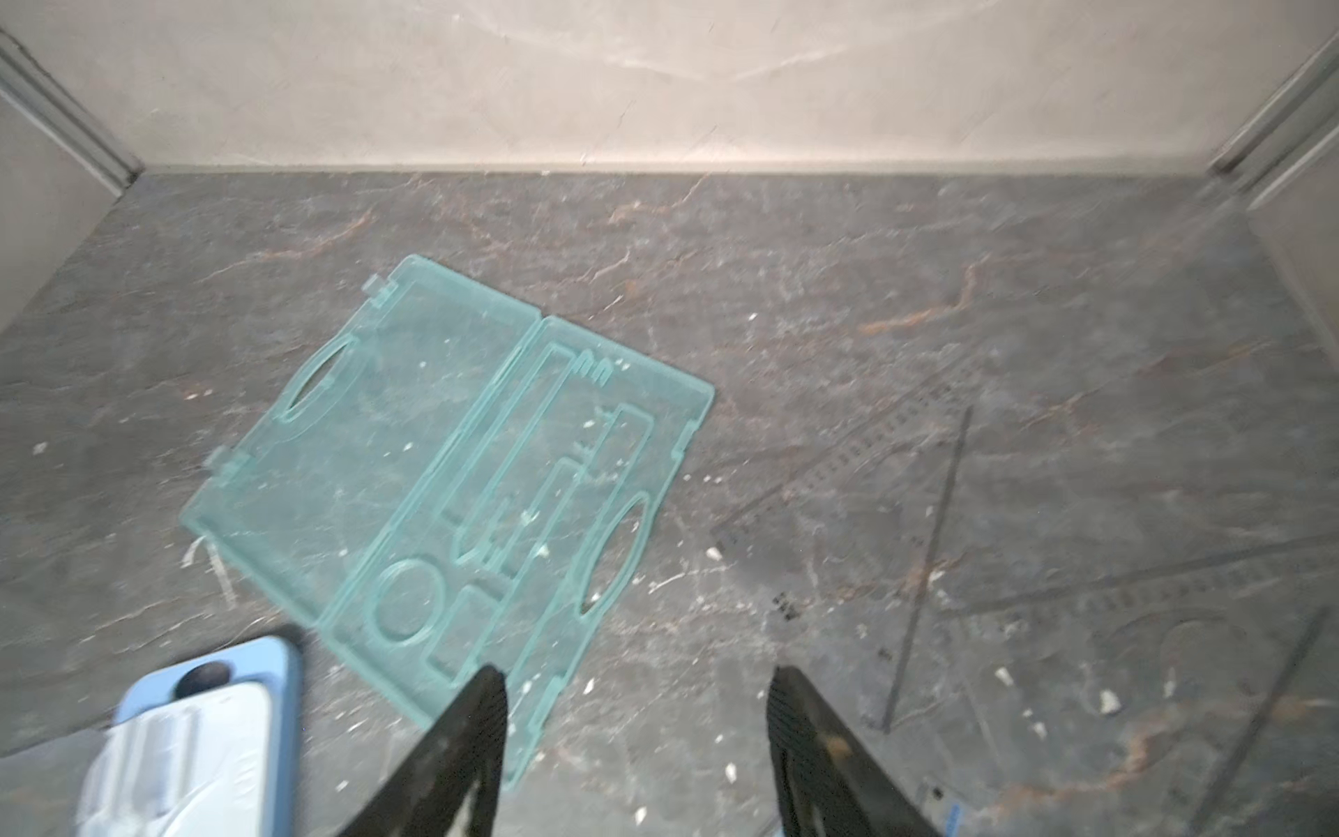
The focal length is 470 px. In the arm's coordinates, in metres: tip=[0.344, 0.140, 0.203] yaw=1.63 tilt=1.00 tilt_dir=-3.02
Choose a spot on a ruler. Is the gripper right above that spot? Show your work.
Ruler: at (895, 431)
Spot straight below the gripper: (678, 705)
Gap right in the picture ≈ 0.150 m
Gap up in the picture ≈ 0.153 m
Picture right, in the arm's axes = (cos(yaw), sin(yaw)) = (cos(1.63), sin(1.63)) = (-0.059, 0.998)
Picture up, in the arm's axes = (-sin(yaw), cos(yaw)) = (-0.998, -0.059)
Move = gap right × picture right + gap up × picture up = 0.150 × (-0.059, 0.998) + 0.153 × (-0.998, -0.059) = (-0.162, 0.141) m
Goal = tip + move = (0.344, 0.140) + (-0.162, 0.141) = (0.182, 0.281) m
Length of the move = √((-0.162)² + 0.141²) = 0.215 m
Lined up (within 0.02 m)? 0.215 ≥ 0.02, so no
